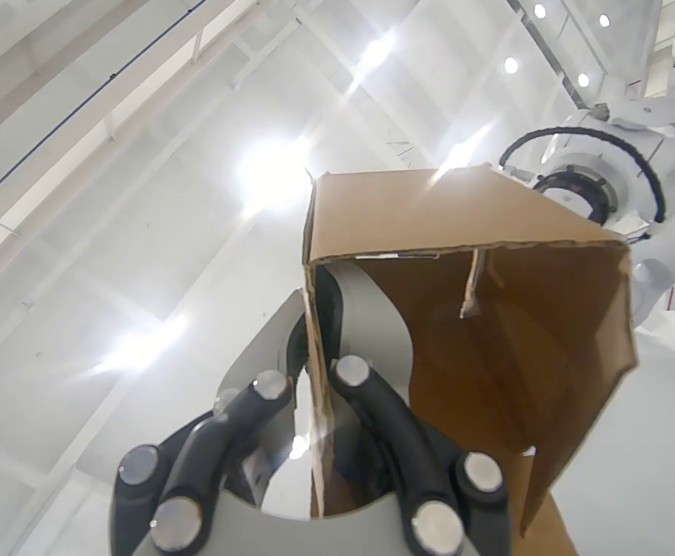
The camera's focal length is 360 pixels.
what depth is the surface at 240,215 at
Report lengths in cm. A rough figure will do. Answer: 414 centimetres.
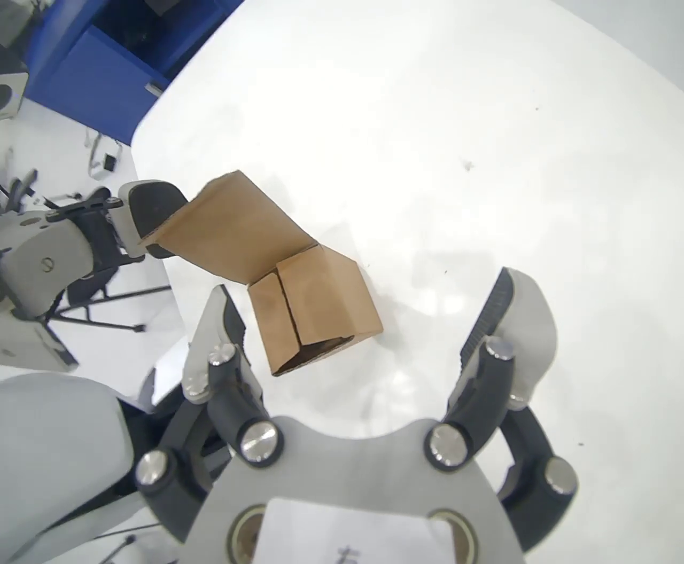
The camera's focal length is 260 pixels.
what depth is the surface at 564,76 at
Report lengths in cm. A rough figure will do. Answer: 22 centimetres.
